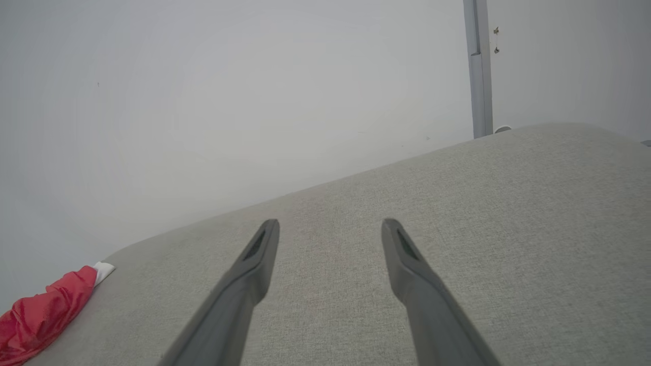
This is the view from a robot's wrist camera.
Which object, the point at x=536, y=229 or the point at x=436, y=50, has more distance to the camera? the point at x=436, y=50
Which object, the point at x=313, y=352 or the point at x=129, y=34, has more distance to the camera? the point at x=129, y=34
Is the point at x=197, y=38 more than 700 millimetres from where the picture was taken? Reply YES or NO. NO
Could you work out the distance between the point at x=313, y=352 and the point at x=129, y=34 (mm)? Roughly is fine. 660 millimetres
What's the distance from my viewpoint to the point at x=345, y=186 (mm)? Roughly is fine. 440 millimetres
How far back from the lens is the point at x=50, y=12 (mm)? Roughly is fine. 484 millimetres
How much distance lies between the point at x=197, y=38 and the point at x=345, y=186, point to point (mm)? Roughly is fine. 422 millimetres
